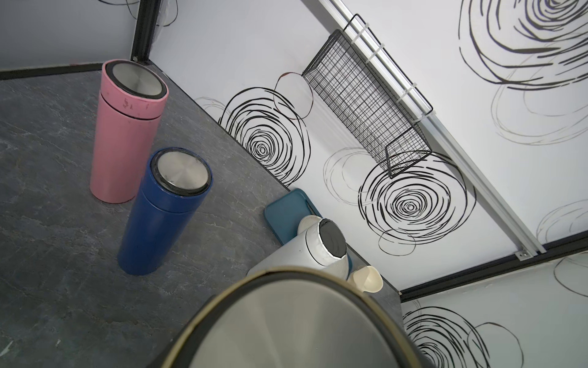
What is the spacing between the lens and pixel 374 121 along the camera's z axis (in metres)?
0.55

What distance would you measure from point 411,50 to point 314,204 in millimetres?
484

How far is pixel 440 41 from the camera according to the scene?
434 millimetres

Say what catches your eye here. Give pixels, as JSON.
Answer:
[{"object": "gold thermos", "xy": [286, 331]}]

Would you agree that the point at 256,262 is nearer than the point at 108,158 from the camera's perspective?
No

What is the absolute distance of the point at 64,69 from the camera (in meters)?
0.47

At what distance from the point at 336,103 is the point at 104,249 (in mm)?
566

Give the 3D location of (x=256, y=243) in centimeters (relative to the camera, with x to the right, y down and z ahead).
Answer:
(-8.7, 13.0, 49.9)

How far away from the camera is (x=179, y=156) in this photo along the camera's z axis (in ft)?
0.73

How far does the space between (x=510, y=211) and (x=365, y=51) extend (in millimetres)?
536

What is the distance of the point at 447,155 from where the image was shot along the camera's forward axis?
544 mm

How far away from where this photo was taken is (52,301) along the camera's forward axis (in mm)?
257

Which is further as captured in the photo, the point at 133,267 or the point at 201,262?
the point at 201,262

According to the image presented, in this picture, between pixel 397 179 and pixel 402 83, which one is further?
pixel 397 179

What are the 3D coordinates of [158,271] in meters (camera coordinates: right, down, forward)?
(-0.225, 0.134, 0.344)

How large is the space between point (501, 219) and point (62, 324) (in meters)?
0.94

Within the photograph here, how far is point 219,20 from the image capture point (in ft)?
1.78

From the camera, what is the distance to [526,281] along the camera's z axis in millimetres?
580
